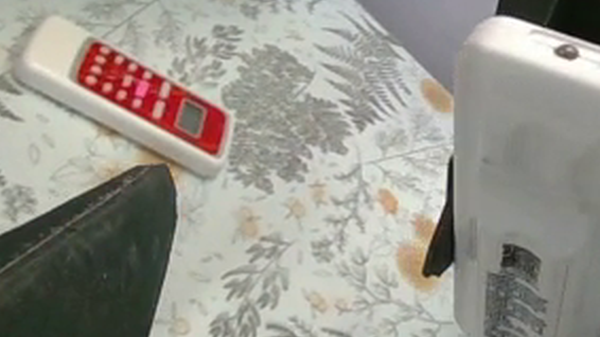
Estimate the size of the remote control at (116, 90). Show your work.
Real size ≈ 12.9 cm
Endpoints: (27, 42), (225, 149)
Apparent size = √((225 - 27)² + (149 - 42)²) = 225 px
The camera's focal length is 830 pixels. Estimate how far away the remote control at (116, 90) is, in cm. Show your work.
Distance = focal length × real size / apparent size = 830 × 12.9 / 225 = 47.6 cm
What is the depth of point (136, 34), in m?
0.555
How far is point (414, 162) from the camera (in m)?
0.686
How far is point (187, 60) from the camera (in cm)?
57.4
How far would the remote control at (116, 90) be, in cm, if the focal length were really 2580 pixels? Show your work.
Distance = focal length × real size / apparent size = 2580 × 12.9 / 225 = 147.9 cm
